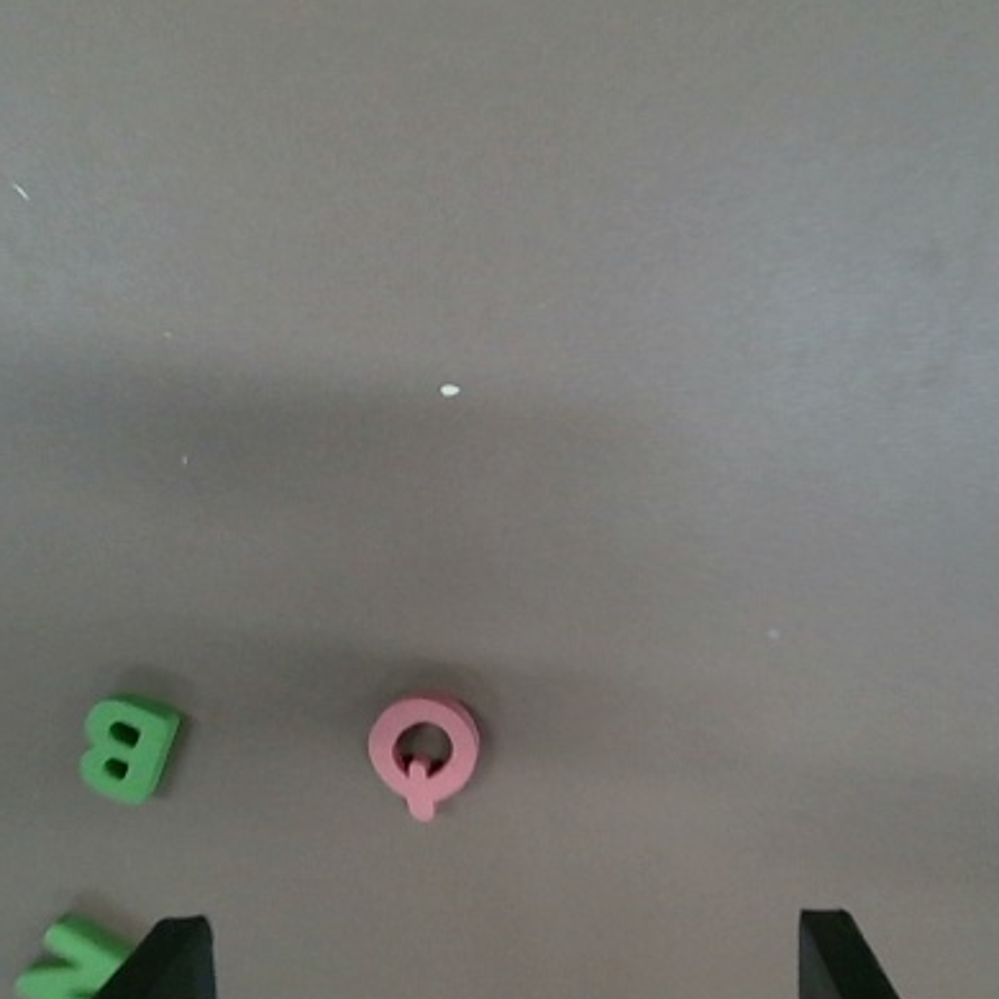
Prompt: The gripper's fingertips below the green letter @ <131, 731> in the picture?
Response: yes

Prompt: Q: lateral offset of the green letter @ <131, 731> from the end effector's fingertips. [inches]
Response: left 4.9 inches

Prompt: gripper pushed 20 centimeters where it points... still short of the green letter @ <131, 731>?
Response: no

